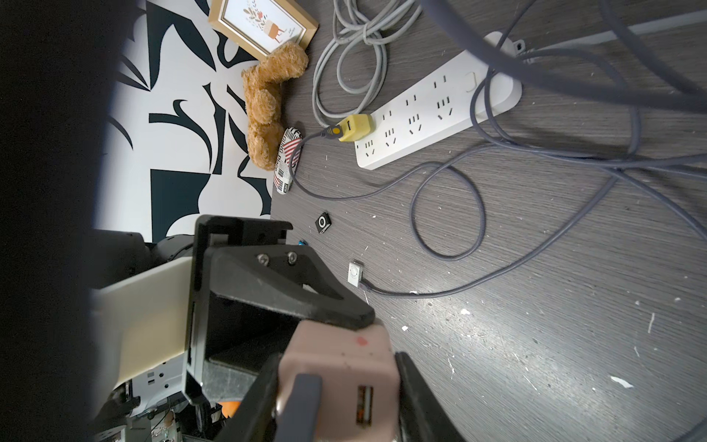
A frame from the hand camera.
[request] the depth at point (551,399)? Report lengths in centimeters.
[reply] About 25.9 cm.
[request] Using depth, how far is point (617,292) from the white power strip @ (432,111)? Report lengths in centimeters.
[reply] About 25.0 cm.
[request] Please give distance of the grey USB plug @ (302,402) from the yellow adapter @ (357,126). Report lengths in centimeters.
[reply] About 33.9 cm.
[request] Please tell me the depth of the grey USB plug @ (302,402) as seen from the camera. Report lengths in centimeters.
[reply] About 6.9 cm.
